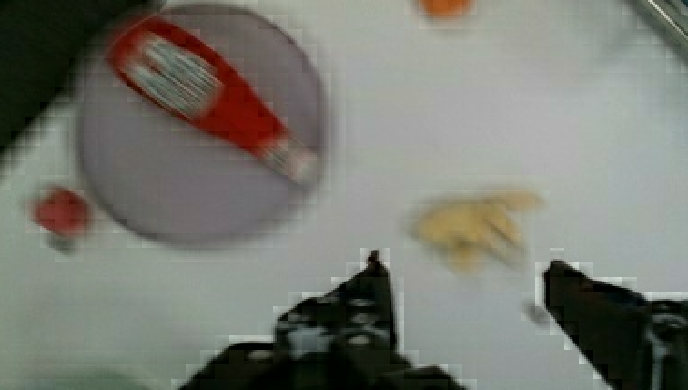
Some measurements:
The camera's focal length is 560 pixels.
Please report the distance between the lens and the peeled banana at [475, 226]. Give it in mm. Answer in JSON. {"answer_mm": 591}
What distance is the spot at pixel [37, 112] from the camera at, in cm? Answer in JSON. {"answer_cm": 136.0}
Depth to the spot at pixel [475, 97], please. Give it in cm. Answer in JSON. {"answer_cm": 59.1}
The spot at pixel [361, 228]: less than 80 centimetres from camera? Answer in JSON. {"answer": true}
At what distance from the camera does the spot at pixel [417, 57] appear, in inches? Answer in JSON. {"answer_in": 23.3}
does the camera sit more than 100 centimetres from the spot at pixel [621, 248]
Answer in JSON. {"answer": false}
